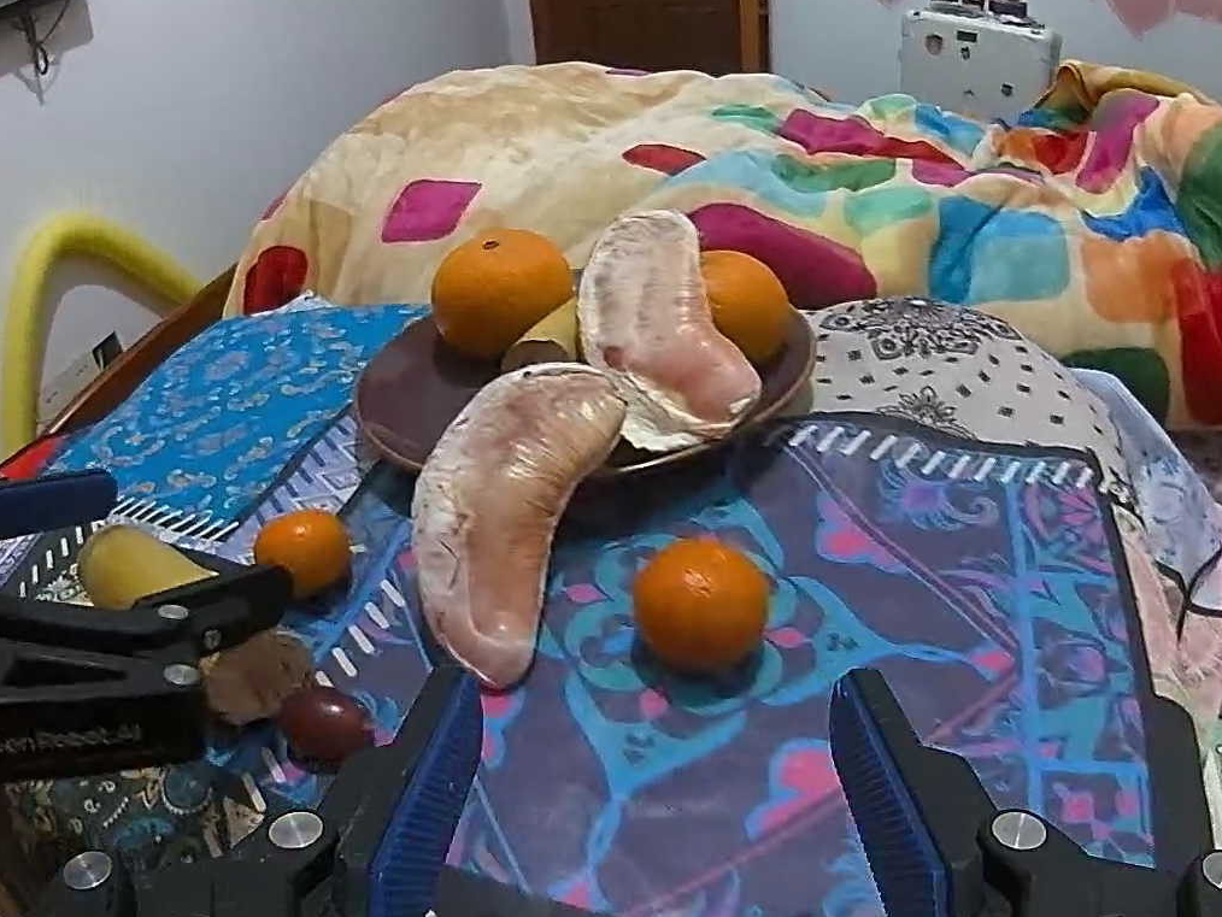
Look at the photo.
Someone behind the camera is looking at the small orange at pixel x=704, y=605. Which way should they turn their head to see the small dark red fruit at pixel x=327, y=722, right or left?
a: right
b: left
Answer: b: left
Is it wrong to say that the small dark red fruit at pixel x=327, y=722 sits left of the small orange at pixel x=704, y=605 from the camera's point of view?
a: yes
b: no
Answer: b: no
